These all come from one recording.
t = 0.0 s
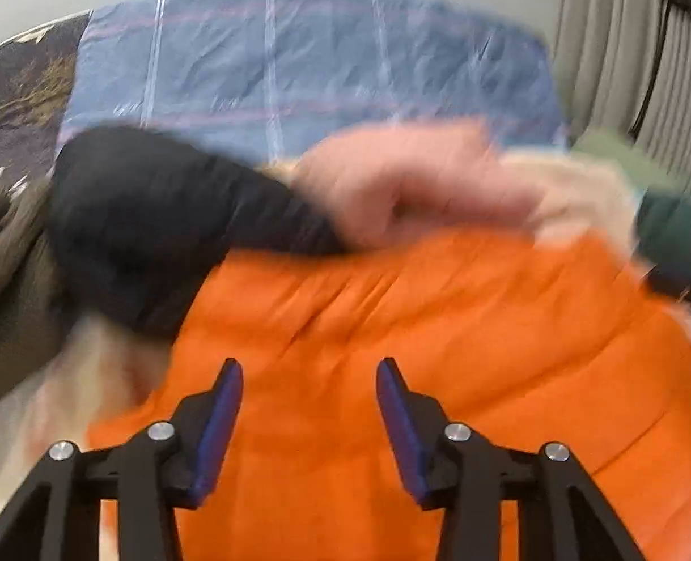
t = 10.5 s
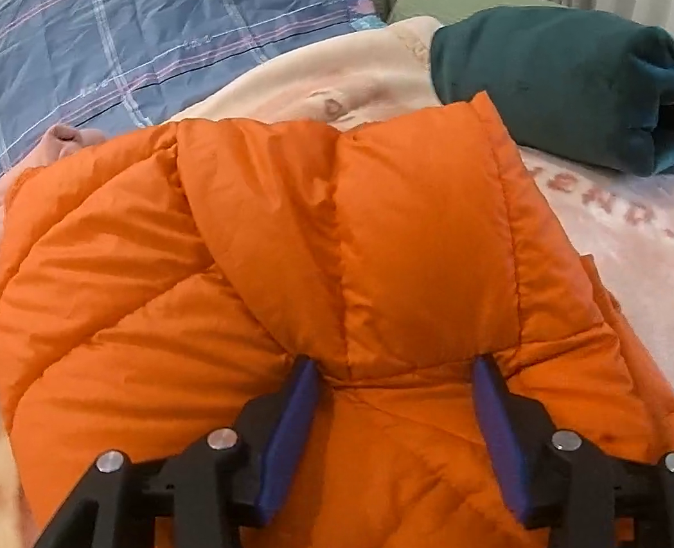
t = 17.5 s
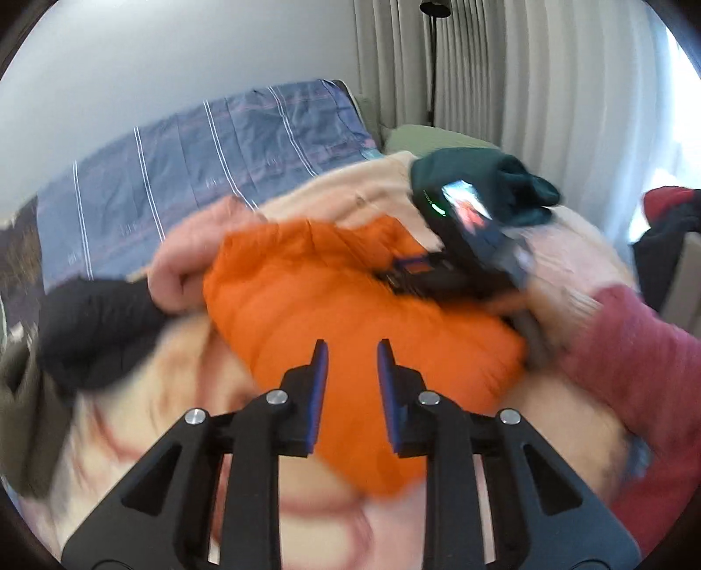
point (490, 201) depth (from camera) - 37.8 centimetres
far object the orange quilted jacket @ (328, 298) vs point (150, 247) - point (150, 247)
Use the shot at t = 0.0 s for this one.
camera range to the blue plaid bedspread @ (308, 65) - 76.4 centimetres
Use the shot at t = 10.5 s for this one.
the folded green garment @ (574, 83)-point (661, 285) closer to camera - point (661, 285)
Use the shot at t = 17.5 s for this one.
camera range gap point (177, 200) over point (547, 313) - 60.0 centimetres
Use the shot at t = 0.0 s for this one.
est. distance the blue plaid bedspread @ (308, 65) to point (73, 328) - 81.5 centimetres
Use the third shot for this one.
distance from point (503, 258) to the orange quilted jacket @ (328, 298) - 15.4 centimetres
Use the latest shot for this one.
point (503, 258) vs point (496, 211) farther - point (496, 211)
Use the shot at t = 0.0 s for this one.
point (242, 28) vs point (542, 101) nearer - point (242, 28)
